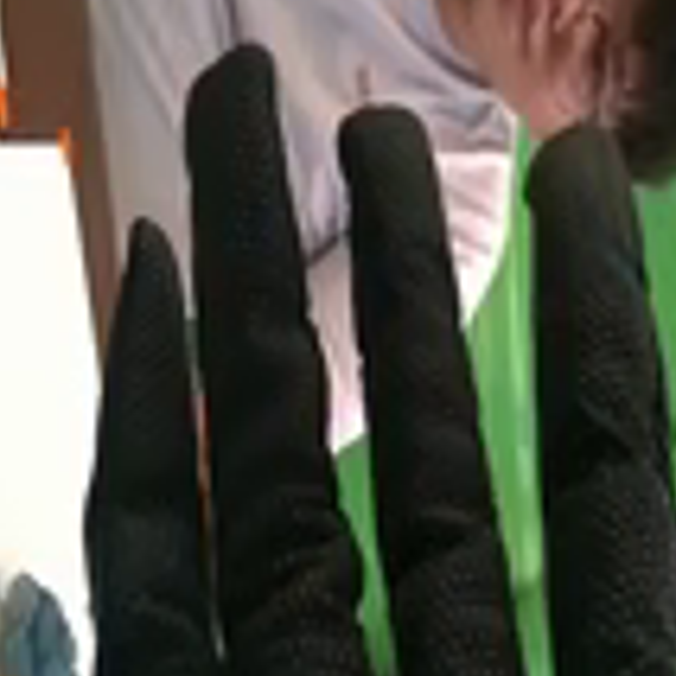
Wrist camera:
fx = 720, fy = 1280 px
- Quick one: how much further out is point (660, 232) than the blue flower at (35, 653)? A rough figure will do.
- About 91 cm.
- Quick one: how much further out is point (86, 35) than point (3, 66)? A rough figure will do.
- About 11 cm.
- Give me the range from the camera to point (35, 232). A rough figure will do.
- About 36 cm.
